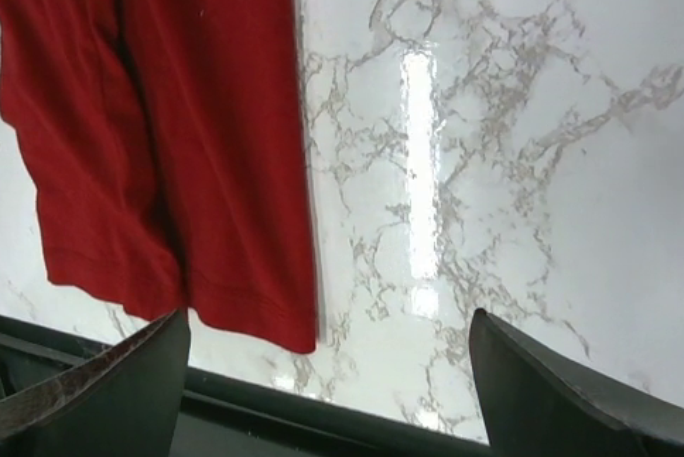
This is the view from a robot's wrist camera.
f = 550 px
What's the left-right separation from the fingertips to the red cloth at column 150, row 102?
Answer:
9.4 cm left
The red cloth: still ahead of the fingertips after they advance 26 cm in the direction they face?
Answer:
No
